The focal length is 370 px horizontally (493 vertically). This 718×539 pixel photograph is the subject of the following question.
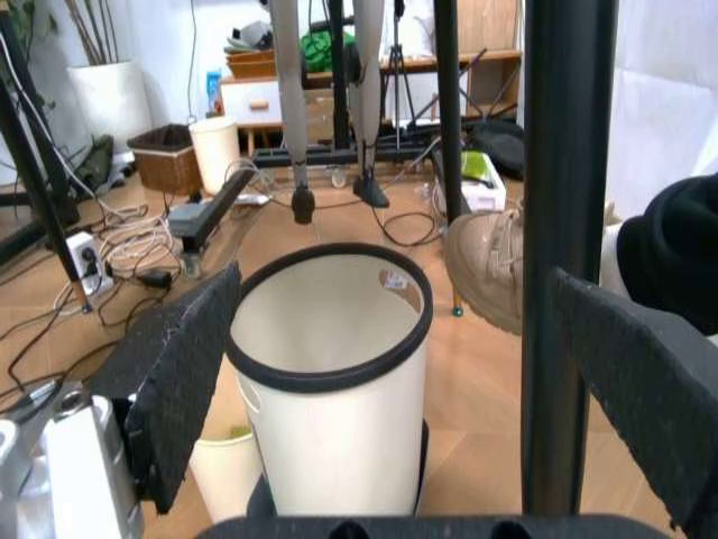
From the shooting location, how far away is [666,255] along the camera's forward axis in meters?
0.29

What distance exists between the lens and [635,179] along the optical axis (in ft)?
3.70

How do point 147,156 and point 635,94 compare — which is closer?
point 635,94

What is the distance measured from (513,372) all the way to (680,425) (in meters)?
0.93

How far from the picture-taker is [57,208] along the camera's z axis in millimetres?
1786

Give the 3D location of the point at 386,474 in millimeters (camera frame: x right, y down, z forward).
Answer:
(34, 161, 377)

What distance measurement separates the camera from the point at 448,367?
95.3cm

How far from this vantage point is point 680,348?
8.2 cm

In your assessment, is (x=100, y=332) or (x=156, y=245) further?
(x=156, y=245)

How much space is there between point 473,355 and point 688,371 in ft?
3.12

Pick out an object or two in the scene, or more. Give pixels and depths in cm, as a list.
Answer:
- black bin (331,375): 31.3 cm

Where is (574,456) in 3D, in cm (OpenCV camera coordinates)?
(18.0, 11.4, 29.1)

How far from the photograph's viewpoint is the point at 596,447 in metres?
0.75

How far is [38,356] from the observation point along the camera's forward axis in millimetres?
1099

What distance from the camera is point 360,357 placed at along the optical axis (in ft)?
1.77

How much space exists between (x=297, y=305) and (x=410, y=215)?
1.20 metres

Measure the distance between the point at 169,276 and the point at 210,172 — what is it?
717mm

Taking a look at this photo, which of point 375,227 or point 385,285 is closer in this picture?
point 385,285
